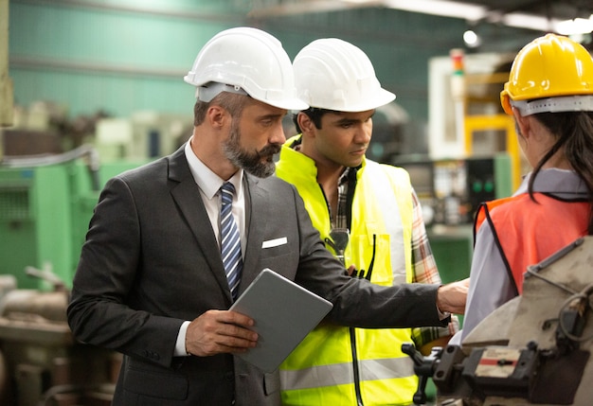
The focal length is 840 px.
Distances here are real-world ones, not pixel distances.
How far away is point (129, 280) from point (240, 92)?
55cm

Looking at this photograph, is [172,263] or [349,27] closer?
[172,263]

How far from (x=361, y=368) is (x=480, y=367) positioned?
38.1 inches

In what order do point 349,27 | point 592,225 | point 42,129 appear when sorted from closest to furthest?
point 592,225 < point 42,129 < point 349,27

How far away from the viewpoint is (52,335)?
162 inches

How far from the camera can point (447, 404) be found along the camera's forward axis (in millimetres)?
1461

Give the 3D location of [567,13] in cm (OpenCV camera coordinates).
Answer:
(426, -298, 1323)

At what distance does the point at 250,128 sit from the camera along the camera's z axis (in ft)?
7.04

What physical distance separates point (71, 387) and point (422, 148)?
26.0 ft

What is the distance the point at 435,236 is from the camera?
5320mm

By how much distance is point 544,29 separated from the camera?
43.4ft

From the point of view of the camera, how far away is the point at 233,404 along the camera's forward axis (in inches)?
80.6

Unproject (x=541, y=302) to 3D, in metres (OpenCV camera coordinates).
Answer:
(0.40, 0.16, 1.39)

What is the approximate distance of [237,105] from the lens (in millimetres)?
2145

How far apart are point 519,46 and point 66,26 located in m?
7.74

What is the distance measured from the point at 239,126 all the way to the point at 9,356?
9.47 feet

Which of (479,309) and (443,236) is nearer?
(479,309)

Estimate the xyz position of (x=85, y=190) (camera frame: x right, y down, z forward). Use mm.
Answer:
(-1264, -74, 5051)

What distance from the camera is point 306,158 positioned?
2.45 m

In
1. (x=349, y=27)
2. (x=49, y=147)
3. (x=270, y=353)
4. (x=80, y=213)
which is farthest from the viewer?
(x=349, y=27)

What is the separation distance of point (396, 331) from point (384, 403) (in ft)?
0.68

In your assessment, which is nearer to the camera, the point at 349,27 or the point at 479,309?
the point at 479,309

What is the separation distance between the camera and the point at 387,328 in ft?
7.63
